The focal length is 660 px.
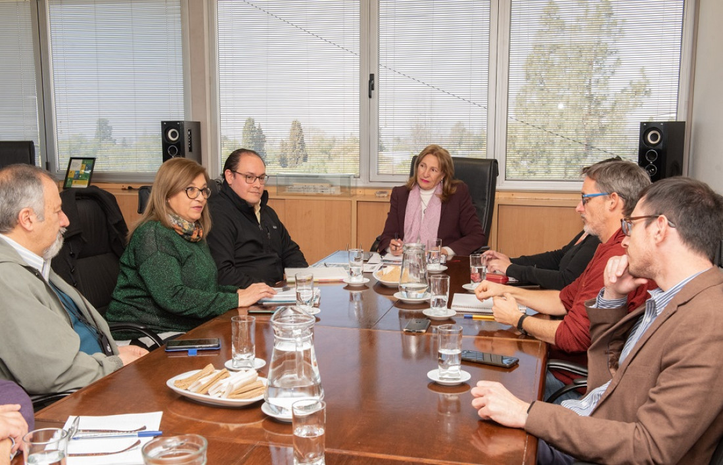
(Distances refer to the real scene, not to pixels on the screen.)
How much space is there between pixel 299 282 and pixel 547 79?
402 centimetres

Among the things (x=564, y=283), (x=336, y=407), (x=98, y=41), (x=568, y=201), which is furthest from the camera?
(x=98, y=41)

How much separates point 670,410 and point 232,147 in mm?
5466

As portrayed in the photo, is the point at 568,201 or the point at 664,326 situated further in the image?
the point at 568,201

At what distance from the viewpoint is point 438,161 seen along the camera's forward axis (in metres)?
4.38

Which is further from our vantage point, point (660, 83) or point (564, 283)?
point (660, 83)

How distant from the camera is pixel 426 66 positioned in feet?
19.2

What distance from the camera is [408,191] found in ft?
15.0

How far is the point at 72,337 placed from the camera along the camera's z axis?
1.85 meters

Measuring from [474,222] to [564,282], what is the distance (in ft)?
5.10

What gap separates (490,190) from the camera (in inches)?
182

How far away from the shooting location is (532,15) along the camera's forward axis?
5.54 m

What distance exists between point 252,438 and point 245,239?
2.14 metres

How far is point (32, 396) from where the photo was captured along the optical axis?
70.7 inches

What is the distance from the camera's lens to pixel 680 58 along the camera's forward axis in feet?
17.4

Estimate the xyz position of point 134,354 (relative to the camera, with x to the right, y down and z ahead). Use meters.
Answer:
(-0.76, 0.41, 2.21)

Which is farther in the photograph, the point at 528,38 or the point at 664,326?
the point at 528,38

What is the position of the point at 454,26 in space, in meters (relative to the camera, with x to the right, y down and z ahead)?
(0.81, -1.80, 5.73)

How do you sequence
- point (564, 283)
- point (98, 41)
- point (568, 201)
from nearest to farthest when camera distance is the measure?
point (564, 283) < point (568, 201) < point (98, 41)

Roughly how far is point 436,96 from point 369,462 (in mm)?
4979

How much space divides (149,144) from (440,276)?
497 centimetres

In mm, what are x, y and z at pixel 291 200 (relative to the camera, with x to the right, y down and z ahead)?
(-616, -280, 5777)

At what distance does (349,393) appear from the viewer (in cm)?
152
